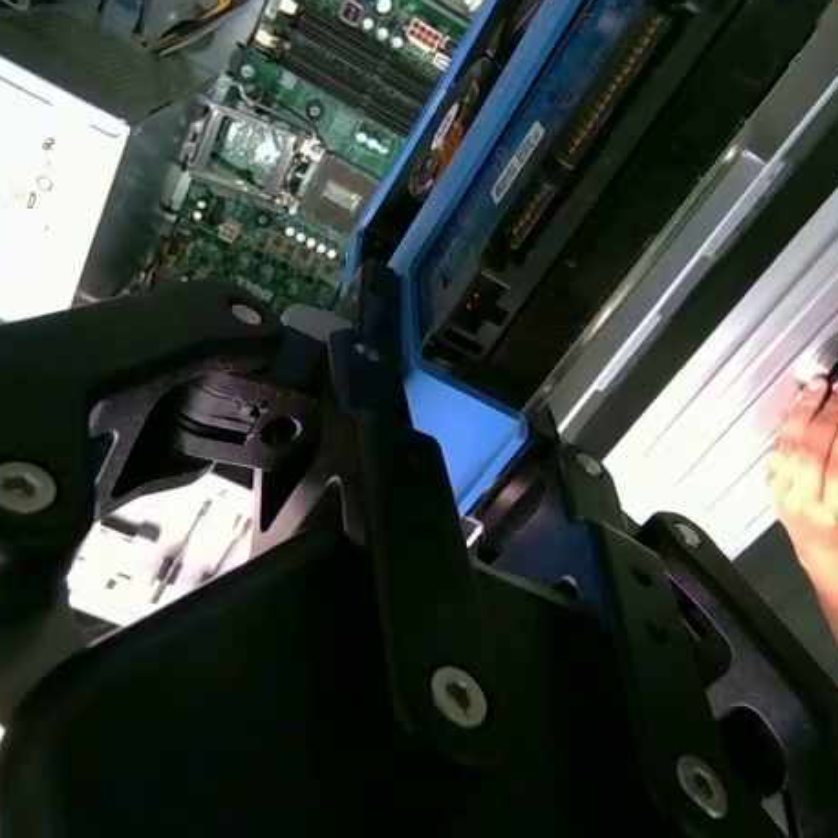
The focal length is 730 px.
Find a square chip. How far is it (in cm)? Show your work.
Location: (339, 193)
Edge pixels: (324, 224), (352, 167)
Size in pixels = sqrt((352 - 324)^2 + (224 - 167)^2) = 64 px
Real size: about 4.0 cm
Depth = focal length * real size / size in pixels = 730 * 4.0 / 64 = 45.6 cm
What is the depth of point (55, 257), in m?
0.33
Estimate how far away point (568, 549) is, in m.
0.11
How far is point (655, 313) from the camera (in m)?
0.32
